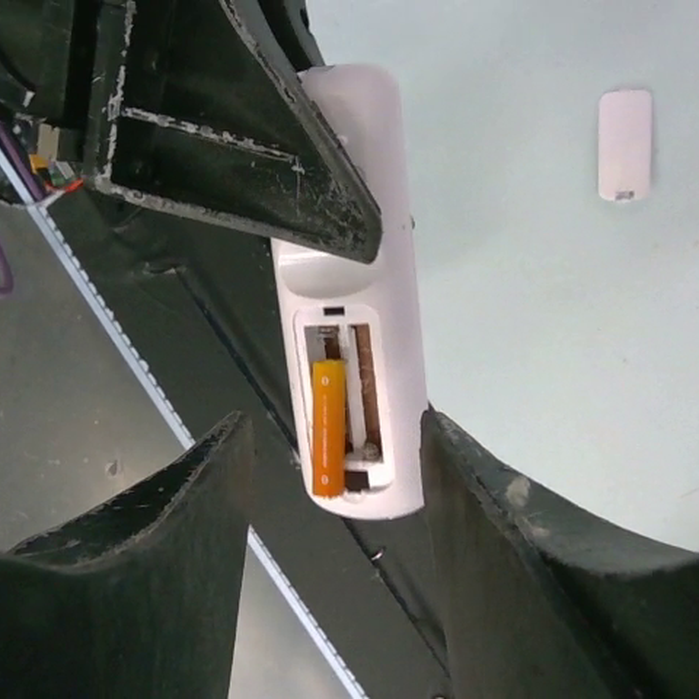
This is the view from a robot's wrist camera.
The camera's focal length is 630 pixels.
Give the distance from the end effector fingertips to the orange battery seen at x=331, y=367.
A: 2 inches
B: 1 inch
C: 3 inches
A
